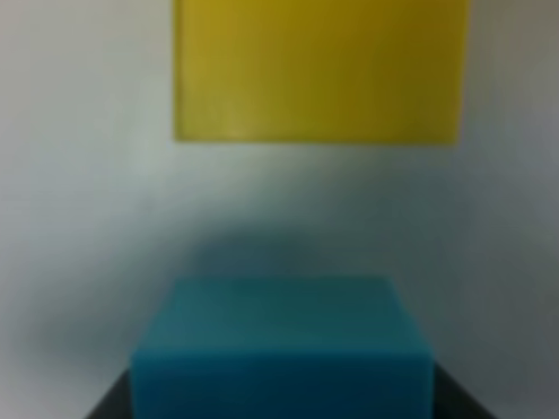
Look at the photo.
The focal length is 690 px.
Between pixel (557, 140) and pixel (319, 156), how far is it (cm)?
4.9cm

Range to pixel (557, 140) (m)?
0.148m

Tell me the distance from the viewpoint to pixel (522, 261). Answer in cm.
15.2cm

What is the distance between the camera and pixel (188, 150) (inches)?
6.0in

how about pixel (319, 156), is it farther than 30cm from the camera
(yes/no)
no

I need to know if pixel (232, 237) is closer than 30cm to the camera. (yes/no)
yes

